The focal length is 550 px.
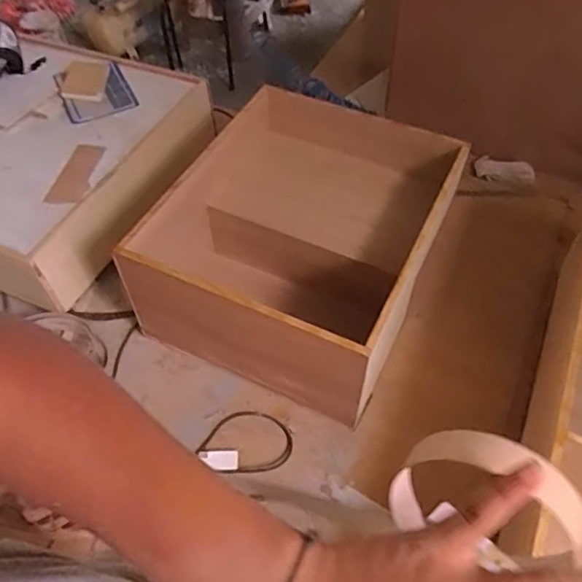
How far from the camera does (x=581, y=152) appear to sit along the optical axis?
7.198 feet

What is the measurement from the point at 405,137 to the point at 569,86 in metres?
0.843

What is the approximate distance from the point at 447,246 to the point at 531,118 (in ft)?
2.575

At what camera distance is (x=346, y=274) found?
5.158ft

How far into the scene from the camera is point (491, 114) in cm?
227.1

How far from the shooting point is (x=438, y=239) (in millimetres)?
1831

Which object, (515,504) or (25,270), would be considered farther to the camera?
(25,270)

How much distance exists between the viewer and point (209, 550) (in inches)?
9.80

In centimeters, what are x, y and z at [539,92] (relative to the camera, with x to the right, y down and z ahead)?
(95.2, -75.9, 212.2)

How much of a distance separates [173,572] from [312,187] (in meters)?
1.631

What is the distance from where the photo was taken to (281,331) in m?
1.402

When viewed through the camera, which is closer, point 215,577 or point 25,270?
point 215,577

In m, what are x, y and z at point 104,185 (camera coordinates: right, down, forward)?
(-0.573, -0.324, 1.704)

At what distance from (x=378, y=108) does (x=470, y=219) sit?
0.841m

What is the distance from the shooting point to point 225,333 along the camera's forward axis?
1.545 metres

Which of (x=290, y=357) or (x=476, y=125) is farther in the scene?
(x=476, y=125)

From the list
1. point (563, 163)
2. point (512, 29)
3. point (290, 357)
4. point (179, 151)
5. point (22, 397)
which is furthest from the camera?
point (563, 163)

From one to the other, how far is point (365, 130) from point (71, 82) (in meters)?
1.107

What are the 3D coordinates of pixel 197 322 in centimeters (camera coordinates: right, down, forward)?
(-26.8, 9.1, 158.6)

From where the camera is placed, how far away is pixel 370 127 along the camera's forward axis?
169.8 centimetres

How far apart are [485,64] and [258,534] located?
2.288 meters

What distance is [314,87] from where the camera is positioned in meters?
2.488

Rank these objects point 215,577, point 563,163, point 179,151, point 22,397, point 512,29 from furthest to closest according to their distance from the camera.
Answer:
1. point 563,163
2. point 512,29
3. point 179,151
4. point 22,397
5. point 215,577
